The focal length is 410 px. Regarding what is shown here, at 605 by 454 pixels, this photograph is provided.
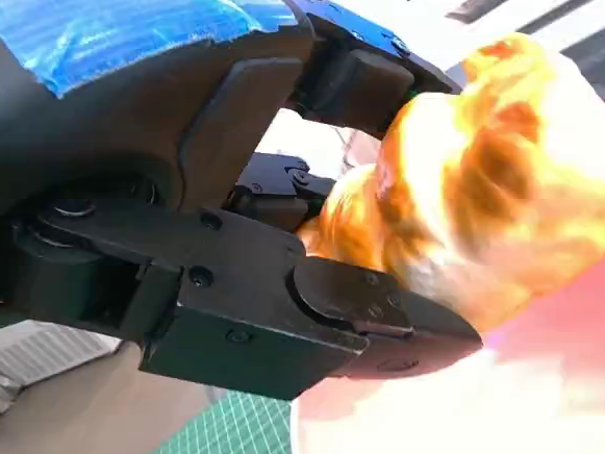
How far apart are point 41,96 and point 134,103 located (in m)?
0.011

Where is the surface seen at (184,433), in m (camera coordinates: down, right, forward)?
(0.196, -0.111, 0.377)

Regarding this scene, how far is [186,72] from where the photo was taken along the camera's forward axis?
5.8 cm

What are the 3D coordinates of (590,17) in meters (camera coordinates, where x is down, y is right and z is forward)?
(-0.391, 0.537, 0.776)

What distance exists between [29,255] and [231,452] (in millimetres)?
320

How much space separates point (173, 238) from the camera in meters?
0.064

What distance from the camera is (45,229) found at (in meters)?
0.055

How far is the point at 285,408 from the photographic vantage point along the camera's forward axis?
0.326 metres

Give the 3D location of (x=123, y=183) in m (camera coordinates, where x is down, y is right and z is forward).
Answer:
(-0.007, -0.029, 0.064)

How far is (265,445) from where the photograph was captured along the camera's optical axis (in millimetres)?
305

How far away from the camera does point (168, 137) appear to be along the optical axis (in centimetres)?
6.4

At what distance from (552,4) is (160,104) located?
961mm

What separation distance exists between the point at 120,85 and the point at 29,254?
26 mm

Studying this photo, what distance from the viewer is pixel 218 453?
32.8 centimetres

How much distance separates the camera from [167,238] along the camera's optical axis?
0.207 ft

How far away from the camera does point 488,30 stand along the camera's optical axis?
2.751 feet
